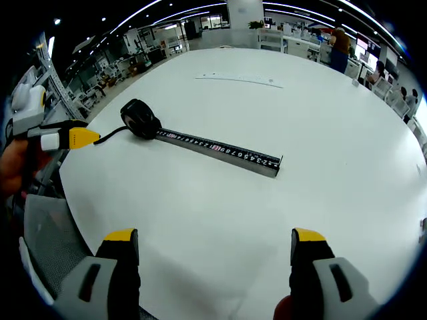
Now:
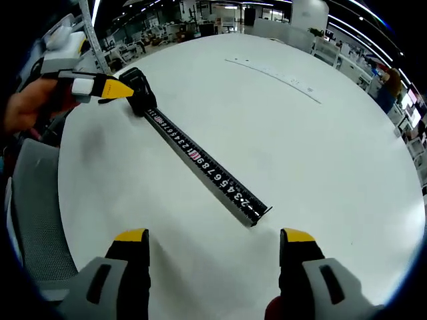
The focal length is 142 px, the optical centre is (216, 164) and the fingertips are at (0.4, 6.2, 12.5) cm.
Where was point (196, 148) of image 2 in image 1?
[214, 143]
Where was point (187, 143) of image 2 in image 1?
[205, 142]
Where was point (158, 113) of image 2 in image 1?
[167, 131]
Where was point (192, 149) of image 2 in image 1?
[212, 145]
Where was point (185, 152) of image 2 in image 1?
[209, 148]
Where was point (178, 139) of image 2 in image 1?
[197, 142]
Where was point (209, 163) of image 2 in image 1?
[230, 149]
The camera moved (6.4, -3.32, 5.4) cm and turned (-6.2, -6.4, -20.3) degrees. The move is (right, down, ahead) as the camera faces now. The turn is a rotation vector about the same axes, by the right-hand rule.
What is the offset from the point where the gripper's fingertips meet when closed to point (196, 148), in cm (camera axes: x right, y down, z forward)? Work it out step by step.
Match in image 1: (214, 143)
Lens distortion: small
Without the rotation = (214, 143) rotated by (6.2, 6.4, 20.3) degrees = (240, 131)
Disparity in x = 240 - 196 = 44 px
Pixels from centre = 240 - 216 = 24 px
Depth = (focal length * move right - pixels from centre * move ahead) / disparity = (142 * 6.4 - 24 * 5.4) / 44 = (908.8 - 129.6) / 44 = 779.2 / 44 = 17.7 cm
Right of the camera = (x - centre x) * depth / focal length = (196 - 216) * 17.7 / 142 = -2.5 cm
Down from the camera = (y - centre y) * depth / focal length = (148 - 164) * 17.7 / 142 = -2.0 cm
From the fingertips = (right, down, depth) - fingertips = (-2.5, -2.0, 17.7) - (0.4, 6.2, 12.5) = (-2.9, -8.2, 5.2) cm
Is that point where the fingertips would close? no
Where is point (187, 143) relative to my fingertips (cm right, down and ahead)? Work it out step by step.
Match in image 1: (205, 142)
Lens distortion: small
Without the rotation = (205, 142) rotated by (6.2, 6.4, 20.3) degrees = (232, 127)
Disparity in x = 232 - 187 = 45 px
Pixels from centre = 232 - 216 = 16 px
Depth = (focal length * move right - pixels from centre * move ahead) / disparity = (142 * 6.4 - 16 * 5.4) / 45 = (908.8 - 86.4) / 45 = 822.4 / 45 = 18.3 cm
Right of the camera ~ -3.9 cm
Down from the camera ~ -2.8 cm
From the fingertips = (right, down, depth) - fingertips = (-3.9, -2.8, 18.3) - (0.4, 6.2, 12.5) = (-4.3, -9.0, 5.8) cm
Is that point where the fingertips would close? no
